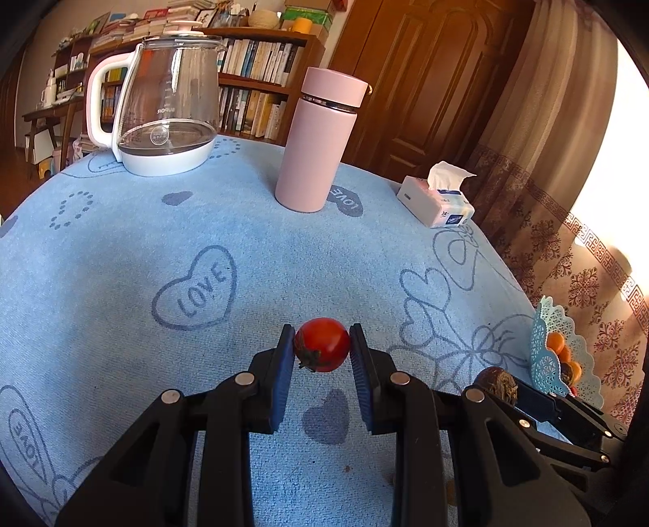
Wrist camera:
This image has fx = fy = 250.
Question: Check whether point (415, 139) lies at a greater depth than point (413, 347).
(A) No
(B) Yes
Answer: (B)

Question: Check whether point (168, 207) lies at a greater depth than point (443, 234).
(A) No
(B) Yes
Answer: (A)

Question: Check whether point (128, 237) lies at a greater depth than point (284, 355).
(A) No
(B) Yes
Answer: (B)

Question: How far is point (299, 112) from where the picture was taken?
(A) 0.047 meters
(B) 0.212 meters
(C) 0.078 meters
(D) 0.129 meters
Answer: (B)

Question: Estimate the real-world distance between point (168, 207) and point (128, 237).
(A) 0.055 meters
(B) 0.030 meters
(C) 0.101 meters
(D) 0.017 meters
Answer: (A)

